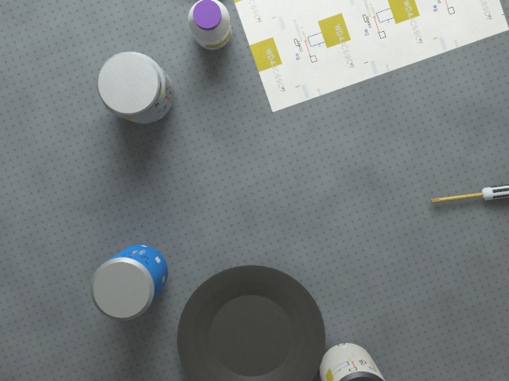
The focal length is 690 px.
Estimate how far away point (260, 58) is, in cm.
81.8
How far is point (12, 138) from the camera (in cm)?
82.2
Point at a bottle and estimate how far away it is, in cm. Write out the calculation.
Location: (210, 24)
Edge pixels: (188, 25), (230, 25)
Apparent size = 230 - 188 = 42 px
Actual size: about 4.5 cm
Distance = focal length * actual size / apparent size = 690 * 4.5 / 42 = 73.9 cm
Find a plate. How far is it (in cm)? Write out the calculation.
Location: (250, 328)
Edge pixels: (179, 323), (323, 323)
Apparent size = 323 - 179 = 144 px
Actual size: about 17.0 cm
Distance = focal length * actual size / apparent size = 690 * 17.0 / 144 = 81.5 cm
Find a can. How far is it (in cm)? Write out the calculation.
Location: (129, 282)
Edge pixels: (108, 260), (151, 303)
Apparent size = sqrt((151 - 108)^2 + (303 - 260)^2) = 61 px
Actual size: about 6.2 cm
Distance = focal length * actual size / apparent size = 690 * 6.2 / 61 = 70.1 cm
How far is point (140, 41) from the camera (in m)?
0.817
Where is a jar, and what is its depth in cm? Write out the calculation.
Location: (135, 87)
Edge pixels: (125, 118), (146, 56)
Apparent size = sqrt((146 - 125)^2 + (118 - 56)^2) = 65 px
Actual size: about 6.8 cm
Distance = focal length * actual size / apparent size = 690 * 6.8 / 65 = 72.2 cm
